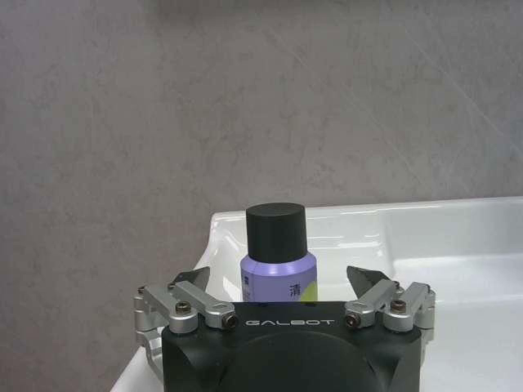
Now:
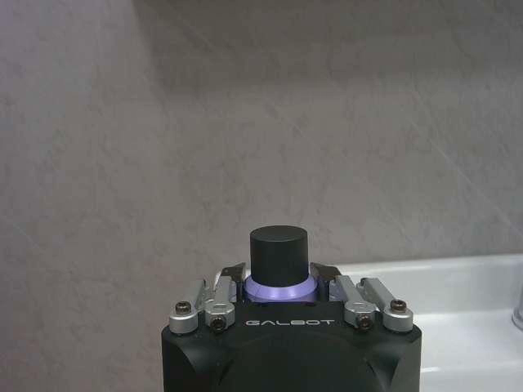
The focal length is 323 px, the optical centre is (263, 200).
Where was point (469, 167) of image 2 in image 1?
[483, 98]
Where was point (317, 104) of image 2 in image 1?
[319, 31]
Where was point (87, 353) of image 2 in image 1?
[83, 298]
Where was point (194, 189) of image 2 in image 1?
[191, 124]
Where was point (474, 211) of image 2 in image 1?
[488, 148]
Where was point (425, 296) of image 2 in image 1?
[434, 238]
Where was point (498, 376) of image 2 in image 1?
[511, 309]
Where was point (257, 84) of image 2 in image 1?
[255, 11]
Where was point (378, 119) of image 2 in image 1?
[384, 47]
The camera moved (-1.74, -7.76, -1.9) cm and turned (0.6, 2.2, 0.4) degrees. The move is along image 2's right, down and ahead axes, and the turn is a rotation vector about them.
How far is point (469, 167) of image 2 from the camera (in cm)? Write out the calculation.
Match in image 1: (483, 98)
Lens distortion: small
Without the rotation = (483, 98) rotated by (-0.6, -2.2, -0.4) degrees = (464, 103)
Shift in y = 103 - 167 = -64 px
Pixels from centre = 103 - 200 = -97 px
Depth = (focal length × move down - pixels from centre × move ahead) / shift = (323 × (-7.76) - (-97) × (-1.9)) / (-64) = (-2506.48 - 184.3) / (-64) = -2690.78 / (-64) = 42.0 cm
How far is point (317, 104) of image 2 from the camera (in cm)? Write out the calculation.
Match in image 1: (319, 31)
Lens distortion: small
Without the rotation = (319, 31) rotated by (-0.6, -2.2, -0.4) degrees = (305, 36)
Shift in y = 36 - 104 = -68 px
Pixels from centre = 36 - 200 = -164 px
Depth = (focal length × move down - pixels from centre × move ahead) / shift = (323 × (-7.76) - (-164) × (-1.9)) / (-68) = (-2506.48 - 311.6) / (-68) = -2818.08 / (-68) = 41.4 cm
